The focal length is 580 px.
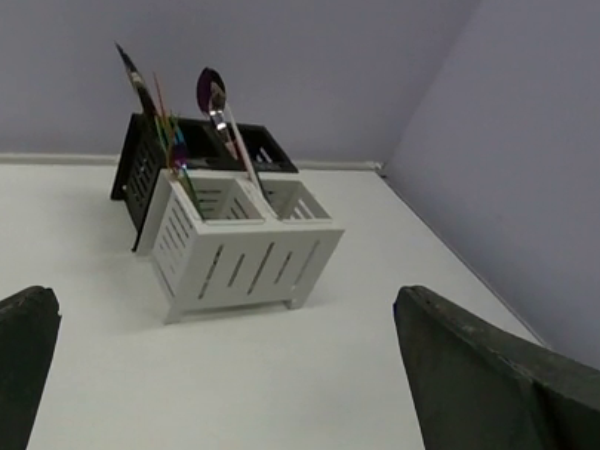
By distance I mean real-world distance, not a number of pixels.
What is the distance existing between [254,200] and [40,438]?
0.31m

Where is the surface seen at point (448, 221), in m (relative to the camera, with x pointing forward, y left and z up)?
(1.078, -0.266, 0.006)

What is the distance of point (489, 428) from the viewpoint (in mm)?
93

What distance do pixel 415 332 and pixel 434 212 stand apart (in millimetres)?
994

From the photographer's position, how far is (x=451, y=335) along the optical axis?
4.32 inches

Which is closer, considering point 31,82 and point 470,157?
point 31,82

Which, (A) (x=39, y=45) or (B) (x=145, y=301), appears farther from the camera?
(A) (x=39, y=45)

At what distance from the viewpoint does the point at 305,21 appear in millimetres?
862

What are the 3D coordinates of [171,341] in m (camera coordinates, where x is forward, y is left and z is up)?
(0.598, 0.136, -0.122)

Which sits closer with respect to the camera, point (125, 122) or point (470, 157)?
point (125, 122)

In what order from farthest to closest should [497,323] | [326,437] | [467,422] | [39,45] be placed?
[497,323] > [39,45] > [326,437] > [467,422]

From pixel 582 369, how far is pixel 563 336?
2.986ft

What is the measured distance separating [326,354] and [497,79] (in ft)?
1.91

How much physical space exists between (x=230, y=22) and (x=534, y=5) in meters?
0.49

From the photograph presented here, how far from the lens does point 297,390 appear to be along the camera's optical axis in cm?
61.8

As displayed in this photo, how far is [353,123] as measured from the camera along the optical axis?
1.06 meters

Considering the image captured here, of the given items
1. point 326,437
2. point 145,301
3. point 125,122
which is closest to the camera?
point 326,437

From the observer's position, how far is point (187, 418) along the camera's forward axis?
534 mm

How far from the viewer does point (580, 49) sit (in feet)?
2.91

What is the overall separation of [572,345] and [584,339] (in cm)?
2.1

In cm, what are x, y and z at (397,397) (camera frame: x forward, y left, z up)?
(67.1, -11.0, -19.7)

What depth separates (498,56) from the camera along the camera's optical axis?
0.99 meters

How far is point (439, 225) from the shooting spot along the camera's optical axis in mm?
1093
